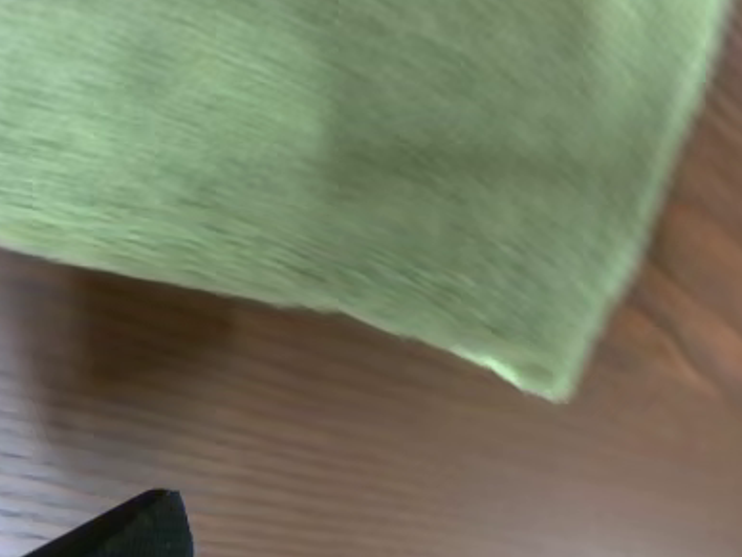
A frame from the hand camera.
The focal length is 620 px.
wrist image vertical delta from the tool axis to the cloth at column 366, row 138 ... 45 mm up
TCP to the cloth at column 366, row 138 along tool axis ... 69 mm
the cloth at column 366, row 138 lateral side vs the fingertips ... Left
